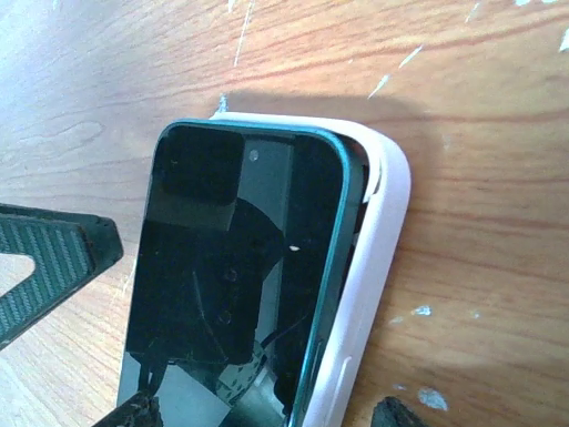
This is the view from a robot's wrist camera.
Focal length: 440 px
Q1. To reach the pale pink soft phone case at (380, 237) from the image centre, should the gripper move away from or towards the image's right edge?
A1. towards

Q2. On a centred gripper, which side is a bumper pad against the pale pink soft phone case at (380, 237) least needed, left or right?
A2. left

